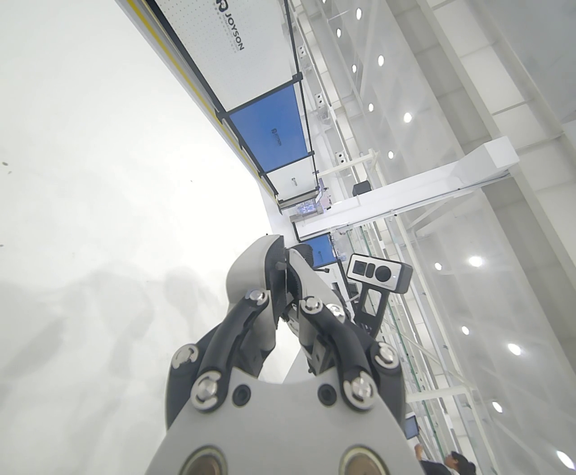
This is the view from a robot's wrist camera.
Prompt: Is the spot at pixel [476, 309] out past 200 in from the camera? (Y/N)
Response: N

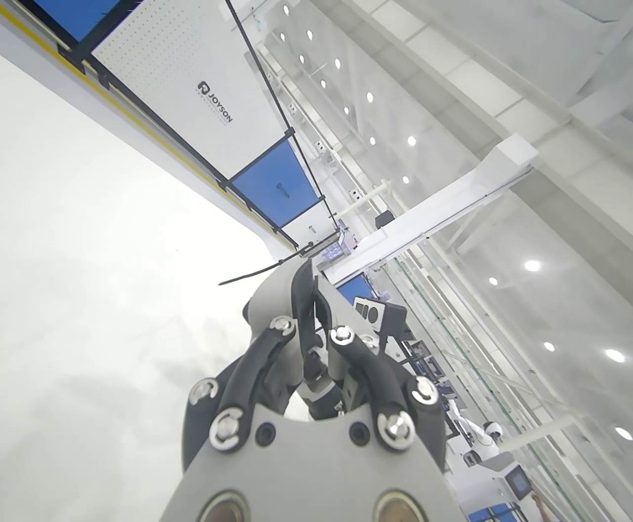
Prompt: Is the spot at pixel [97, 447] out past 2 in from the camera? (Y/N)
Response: Y

